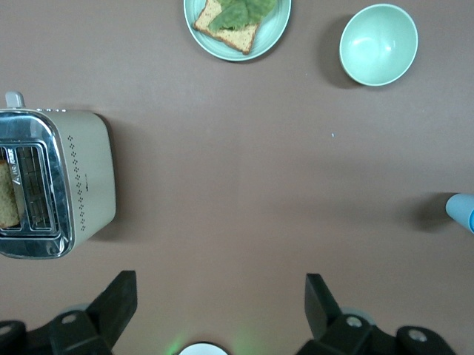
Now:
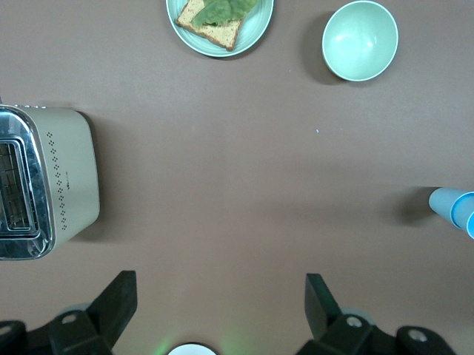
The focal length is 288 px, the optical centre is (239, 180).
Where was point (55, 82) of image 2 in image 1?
[75, 85]
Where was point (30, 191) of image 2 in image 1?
[52, 192]
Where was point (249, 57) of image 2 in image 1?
[265, 61]
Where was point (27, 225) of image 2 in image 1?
[48, 226]
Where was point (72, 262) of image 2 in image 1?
[89, 260]
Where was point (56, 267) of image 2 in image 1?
[73, 265]
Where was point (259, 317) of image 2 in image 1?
[271, 319]
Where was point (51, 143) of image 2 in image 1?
[71, 146]
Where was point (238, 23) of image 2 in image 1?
[254, 27]
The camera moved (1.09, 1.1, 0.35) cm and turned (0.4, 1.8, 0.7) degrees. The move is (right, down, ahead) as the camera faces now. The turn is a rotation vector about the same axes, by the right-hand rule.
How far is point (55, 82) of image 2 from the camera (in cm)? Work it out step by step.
Same point in image 1: (75, 85)
Lens distortion: small
Without the rotation = (75, 85) rotated by (-0.4, -1.8, -0.7) degrees = (62, 88)
Disparity in x = 62 - 55 = 7 px, too small to triangulate
Depth: about 58.0 cm
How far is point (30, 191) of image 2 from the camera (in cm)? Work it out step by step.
Same point in image 1: (52, 192)
Lens distortion: small
Without the rotation = (52, 192) rotated by (-0.4, -1.8, -0.7) degrees = (39, 197)
Disparity in x = 39 - 30 = 9 px, too small to triangulate
Depth: about 44.6 cm
